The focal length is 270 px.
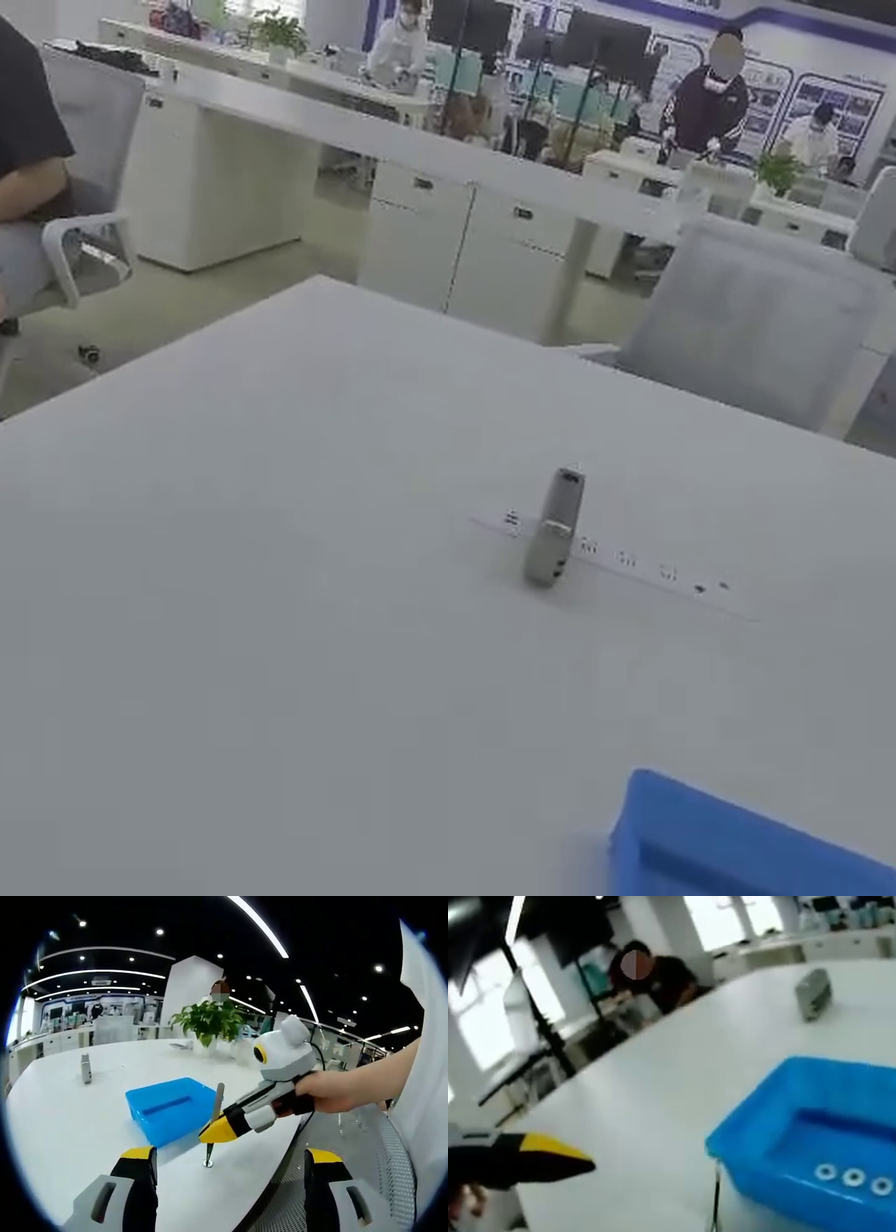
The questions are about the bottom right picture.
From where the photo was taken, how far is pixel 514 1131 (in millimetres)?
567

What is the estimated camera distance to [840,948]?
2.001 meters

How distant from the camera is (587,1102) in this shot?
48.9 cm

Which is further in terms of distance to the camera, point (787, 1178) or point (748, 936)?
point (748, 936)

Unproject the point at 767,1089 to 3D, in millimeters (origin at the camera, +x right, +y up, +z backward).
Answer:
(74, -19, -203)

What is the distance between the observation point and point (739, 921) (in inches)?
201.40

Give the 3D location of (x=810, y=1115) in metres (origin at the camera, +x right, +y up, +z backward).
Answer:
(0.123, -0.043, -0.217)

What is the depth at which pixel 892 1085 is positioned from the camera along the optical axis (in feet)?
0.497

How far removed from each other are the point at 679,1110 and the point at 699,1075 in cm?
8.1

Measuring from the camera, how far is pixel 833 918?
3953mm

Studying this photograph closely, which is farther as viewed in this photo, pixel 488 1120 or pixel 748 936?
pixel 748 936

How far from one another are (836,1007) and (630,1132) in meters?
0.420

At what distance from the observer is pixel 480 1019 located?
3.046m

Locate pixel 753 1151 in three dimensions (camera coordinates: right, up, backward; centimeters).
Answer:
(6.1, -6.6, -19.2)

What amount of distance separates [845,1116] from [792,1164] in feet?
0.214

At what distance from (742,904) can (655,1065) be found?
19.597ft

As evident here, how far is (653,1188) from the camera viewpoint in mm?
225

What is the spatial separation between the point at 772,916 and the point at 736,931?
1.207 meters

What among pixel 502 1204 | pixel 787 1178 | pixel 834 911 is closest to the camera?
pixel 787 1178

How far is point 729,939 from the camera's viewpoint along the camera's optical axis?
4974 mm

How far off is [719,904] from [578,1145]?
18.549 feet

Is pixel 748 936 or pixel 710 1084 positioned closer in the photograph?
pixel 710 1084

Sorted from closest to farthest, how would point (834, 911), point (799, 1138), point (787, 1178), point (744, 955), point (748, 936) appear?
point (787, 1178) → point (799, 1138) → point (744, 955) → point (834, 911) → point (748, 936)
